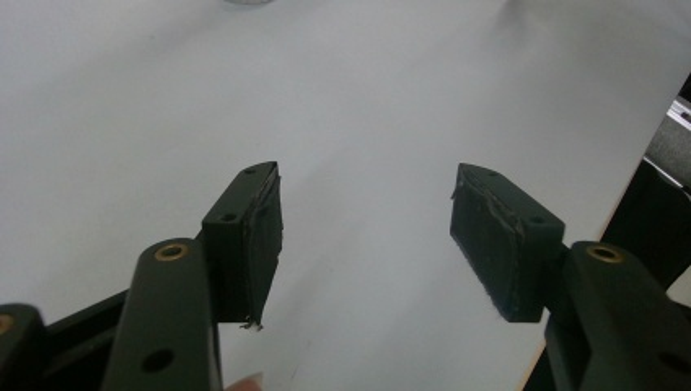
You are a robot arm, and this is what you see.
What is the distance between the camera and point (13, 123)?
About 7 inches
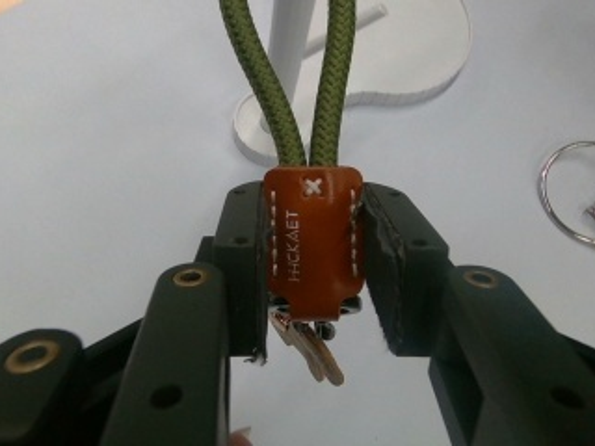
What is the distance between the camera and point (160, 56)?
About 12 inches
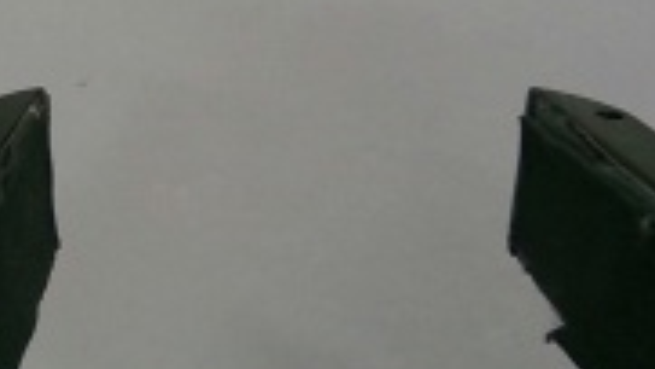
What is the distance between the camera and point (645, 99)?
About 7 inches
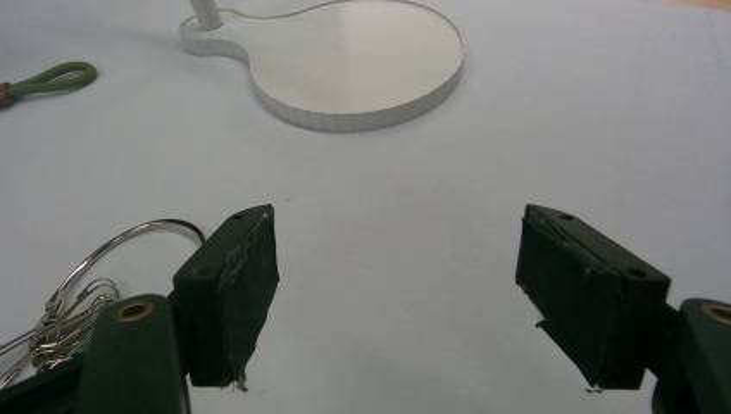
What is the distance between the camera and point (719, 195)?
About 8 inches
